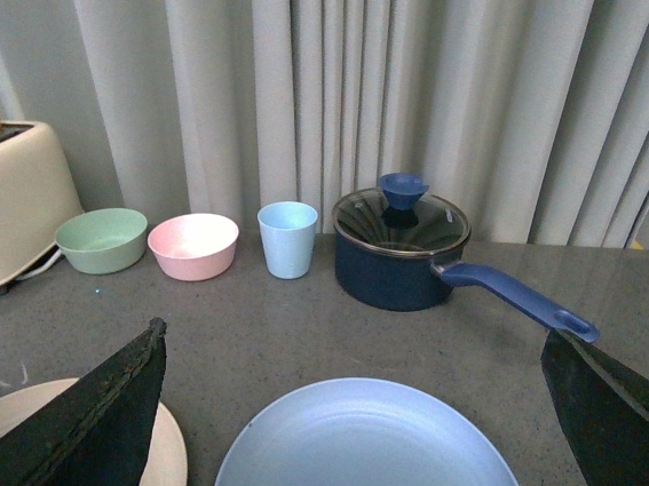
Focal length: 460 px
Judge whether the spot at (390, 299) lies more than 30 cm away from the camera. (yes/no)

yes

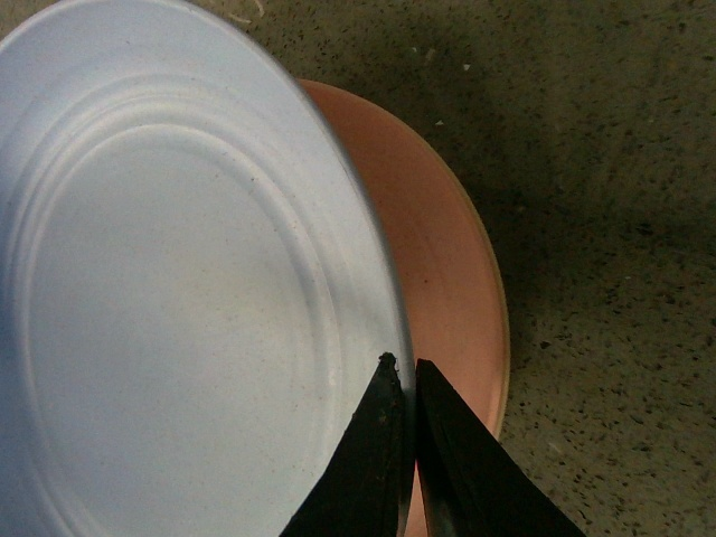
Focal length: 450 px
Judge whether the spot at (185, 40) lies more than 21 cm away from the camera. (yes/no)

no

